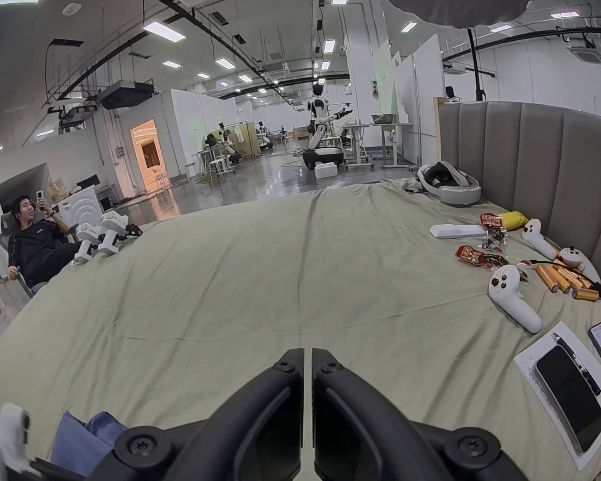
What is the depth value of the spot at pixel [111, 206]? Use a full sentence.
The spot at pixel [111, 206] lies at roughly 5.43 m from the camera.
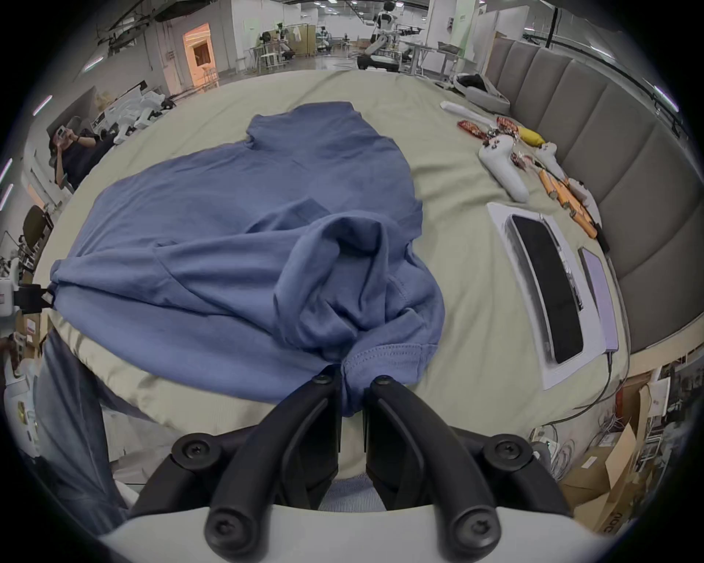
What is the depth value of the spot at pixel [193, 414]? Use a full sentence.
The spot at pixel [193, 414] lies at roughly 0.10 m from the camera.
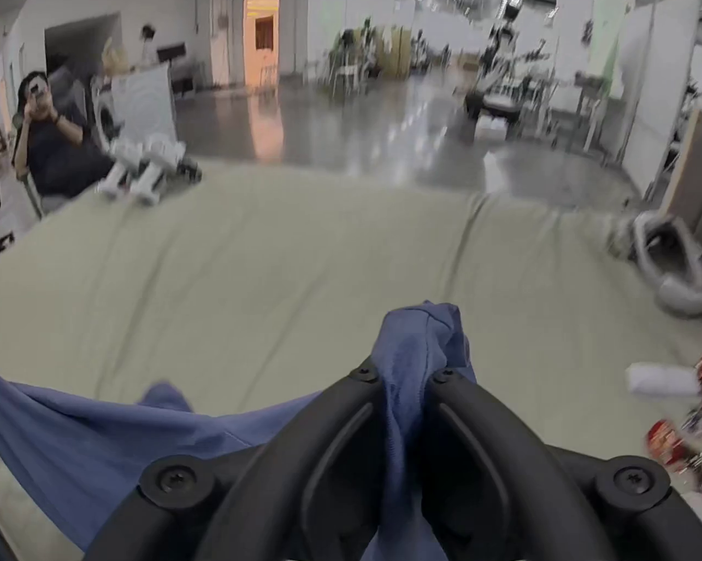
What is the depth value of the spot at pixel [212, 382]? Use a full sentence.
The spot at pixel [212, 382] lies at roughly 0.40 m from the camera.
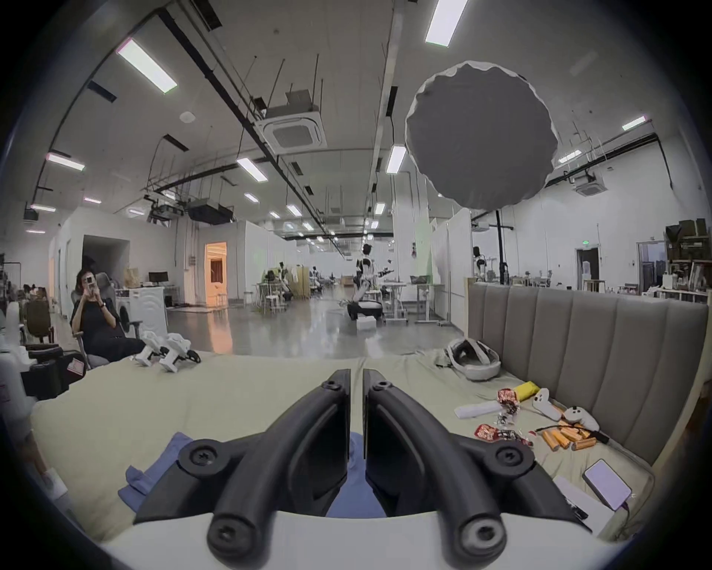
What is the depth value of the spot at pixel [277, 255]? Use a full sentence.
The spot at pixel [277, 255] lies at roughly 7.59 m from the camera.
